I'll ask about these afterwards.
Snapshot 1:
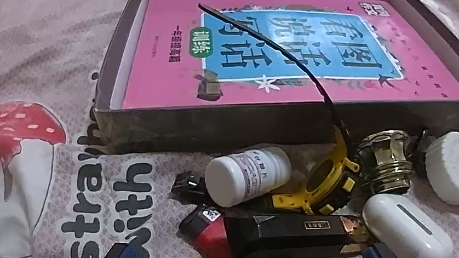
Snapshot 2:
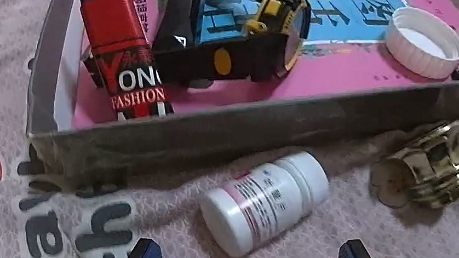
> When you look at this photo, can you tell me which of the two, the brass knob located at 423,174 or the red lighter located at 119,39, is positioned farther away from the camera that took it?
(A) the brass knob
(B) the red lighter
(A)
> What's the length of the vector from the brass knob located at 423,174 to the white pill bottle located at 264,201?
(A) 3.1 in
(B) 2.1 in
(A)
